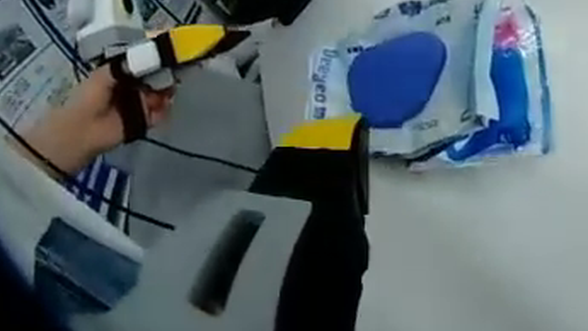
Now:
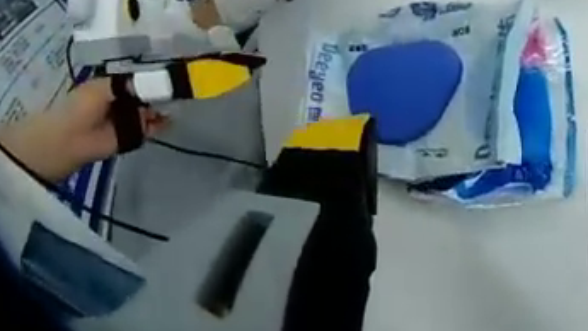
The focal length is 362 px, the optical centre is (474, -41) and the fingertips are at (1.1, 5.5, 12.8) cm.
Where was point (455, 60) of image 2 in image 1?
[440, 46]
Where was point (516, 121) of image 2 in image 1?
[493, 85]
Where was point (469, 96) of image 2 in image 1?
[454, 75]
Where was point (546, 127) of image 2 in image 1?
[523, 94]
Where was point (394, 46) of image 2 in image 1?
[386, 42]
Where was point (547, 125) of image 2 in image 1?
[524, 93]
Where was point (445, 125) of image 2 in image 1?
[435, 102]
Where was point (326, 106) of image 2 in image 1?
[329, 105]
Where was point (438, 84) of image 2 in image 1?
[426, 68]
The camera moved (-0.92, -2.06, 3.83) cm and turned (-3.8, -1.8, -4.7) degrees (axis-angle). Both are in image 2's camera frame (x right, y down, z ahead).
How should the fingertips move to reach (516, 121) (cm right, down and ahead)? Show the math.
Match in image 1: (493, 85)
Lens distortion: too large to triangulate
Depth by eye ≈ 16.9 cm
Right of the camera ≈ 2.1 cm
Down from the camera ≈ 8.2 cm
Offset = (right, down, depth) - fingertips = (2.1, 8.2, 16.9) - (1.1, 5.5, 12.8) = (1.0, 2.7, 4.1) cm
Between the fingers? no
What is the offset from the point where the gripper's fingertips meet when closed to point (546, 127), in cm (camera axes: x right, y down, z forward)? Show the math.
Match in image 1: (523, 94)
Lens distortion: too large to triangulate
Depth by eye ≈ 19.4 cm
Right of the camera ≈ 4.2 cm
Down from the camera ≈ 9.9 cm
Offset = (right, down, depth) - fingertips = (4.2, 9.9, 19.4) - (1.1, 5.5, 12.8) = (3.1, 4.4, 6.6) cm
Between the fingers? no
